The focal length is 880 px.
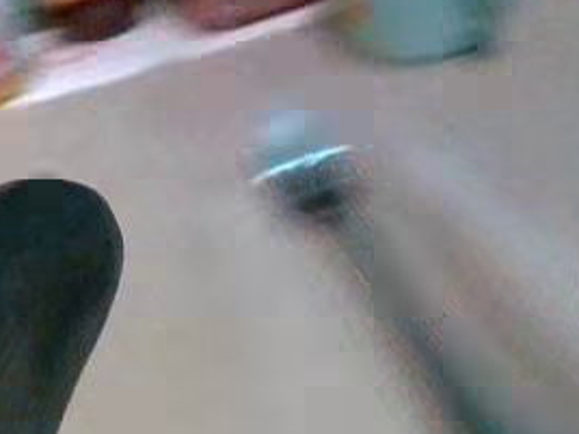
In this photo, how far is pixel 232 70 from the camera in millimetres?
427

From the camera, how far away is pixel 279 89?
0.39 m

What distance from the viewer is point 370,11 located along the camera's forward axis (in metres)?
0.38

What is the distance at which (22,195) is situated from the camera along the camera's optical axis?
0.301ft

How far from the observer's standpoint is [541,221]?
262mm

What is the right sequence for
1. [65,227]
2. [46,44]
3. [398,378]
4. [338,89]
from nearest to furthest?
1. [65,227]
2. [398,378]
3. [338,89]
4. [46,44]

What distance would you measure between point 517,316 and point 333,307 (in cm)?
5.0

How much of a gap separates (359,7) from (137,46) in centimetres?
16.0

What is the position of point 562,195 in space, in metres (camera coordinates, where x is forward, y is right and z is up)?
(0.272, 0.085, 0.007)

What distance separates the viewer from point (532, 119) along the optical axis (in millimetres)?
319

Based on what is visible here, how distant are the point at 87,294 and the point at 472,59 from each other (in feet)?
1.01

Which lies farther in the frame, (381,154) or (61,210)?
(381,154)

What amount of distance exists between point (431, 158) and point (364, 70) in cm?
9.4

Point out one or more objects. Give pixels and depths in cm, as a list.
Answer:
- spoon-like utensil (305, 163): 32.5 cm

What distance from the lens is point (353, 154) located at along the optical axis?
12.79 inches

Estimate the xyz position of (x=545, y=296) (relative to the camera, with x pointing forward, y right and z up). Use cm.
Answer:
(23.2, 6.7, -2.1)

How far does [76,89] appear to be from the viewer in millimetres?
453

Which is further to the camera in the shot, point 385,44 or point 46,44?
point 46,44
